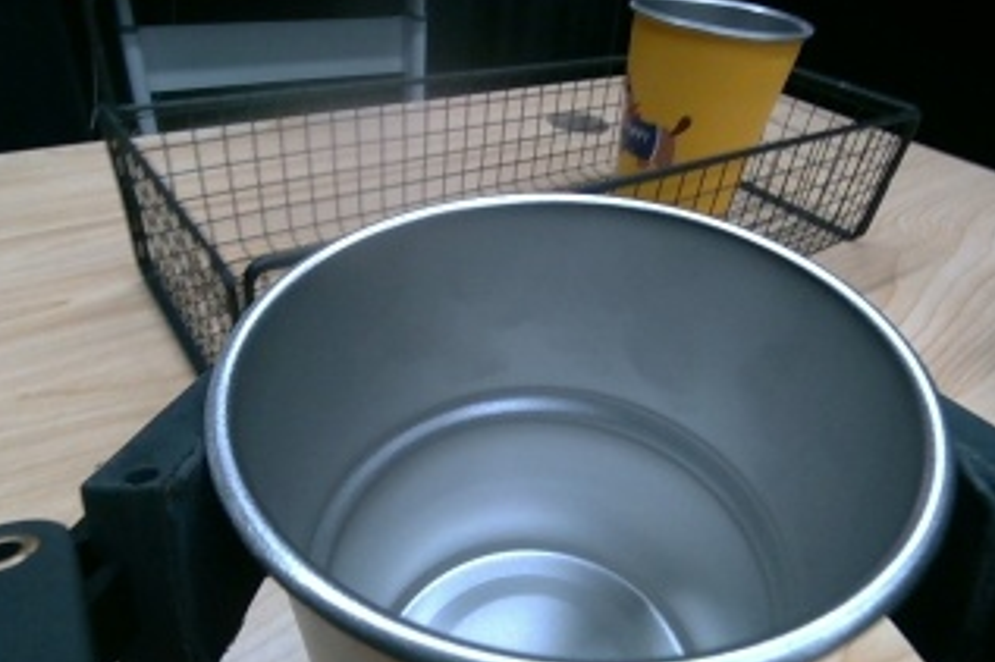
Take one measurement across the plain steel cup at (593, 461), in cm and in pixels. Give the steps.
Real size ≈ 6.6 cm
Edges: (211, 461), (949, 461)
Apparent size = 949 - 211 = 738 px
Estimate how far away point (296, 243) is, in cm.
34.4
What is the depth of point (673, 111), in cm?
31.6
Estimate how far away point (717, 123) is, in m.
0.314
